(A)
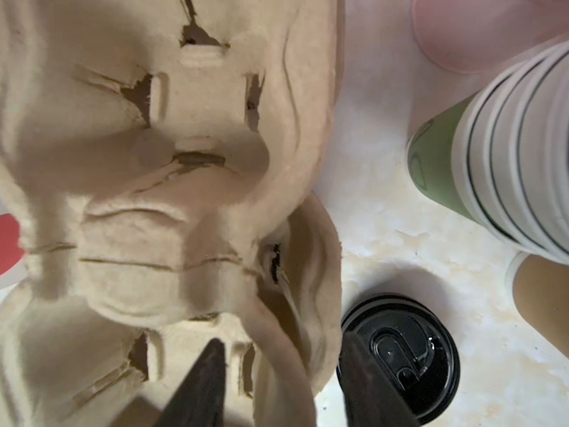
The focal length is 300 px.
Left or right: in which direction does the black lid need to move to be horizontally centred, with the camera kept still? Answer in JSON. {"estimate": "left"}
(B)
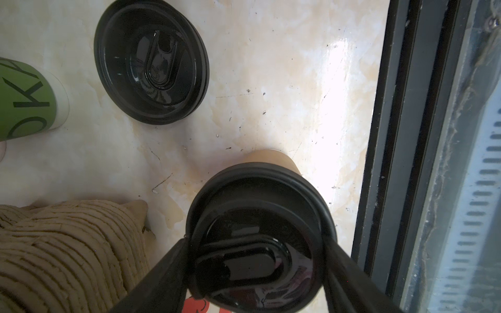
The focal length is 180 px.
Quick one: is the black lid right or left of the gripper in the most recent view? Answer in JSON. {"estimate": "left"}
